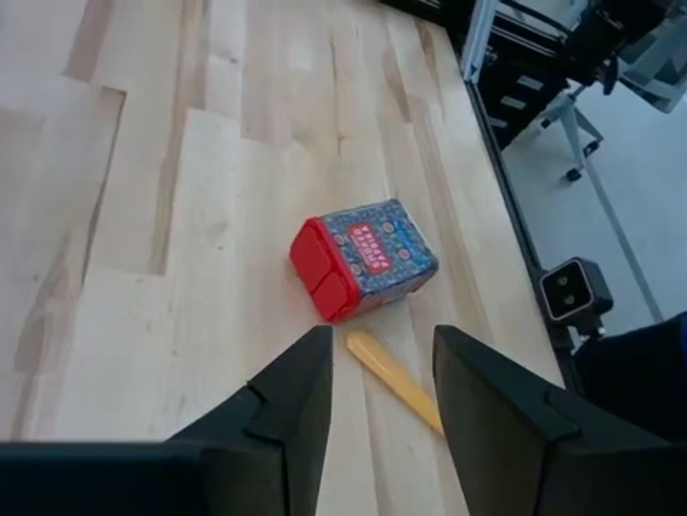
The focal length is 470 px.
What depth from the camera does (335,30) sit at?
51.5 centimetres

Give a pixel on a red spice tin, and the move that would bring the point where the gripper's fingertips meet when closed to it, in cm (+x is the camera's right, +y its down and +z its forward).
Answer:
[362,258], offset (0.2, -2.0, 19.5)

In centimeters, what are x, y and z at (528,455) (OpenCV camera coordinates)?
(2.6, 2.7, 6.3)

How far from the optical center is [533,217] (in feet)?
6.515

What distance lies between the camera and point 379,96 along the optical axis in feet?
1.593

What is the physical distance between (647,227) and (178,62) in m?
2.592

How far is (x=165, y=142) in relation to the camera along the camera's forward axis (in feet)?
1.119

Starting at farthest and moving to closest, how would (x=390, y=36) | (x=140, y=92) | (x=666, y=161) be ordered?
(x=666, y=161) → (x=390, y=36) → (x=140, y=92)

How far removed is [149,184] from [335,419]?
0.200 meters

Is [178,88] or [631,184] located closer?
[178,88]

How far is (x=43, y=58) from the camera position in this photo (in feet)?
1.101

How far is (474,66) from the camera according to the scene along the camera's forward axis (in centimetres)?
58.5

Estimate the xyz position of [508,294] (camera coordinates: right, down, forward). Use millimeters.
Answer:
(146, 32, 409)

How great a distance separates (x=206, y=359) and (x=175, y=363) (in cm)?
1.8

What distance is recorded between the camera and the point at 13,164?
285 mm

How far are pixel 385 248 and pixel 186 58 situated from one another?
24.4 cm

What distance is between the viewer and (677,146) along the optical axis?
307.5cm

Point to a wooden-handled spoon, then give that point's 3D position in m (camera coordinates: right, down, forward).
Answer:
(394, 381), at (0.034, 0.083, 0.310)

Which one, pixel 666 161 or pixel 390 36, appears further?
pixel 666 161
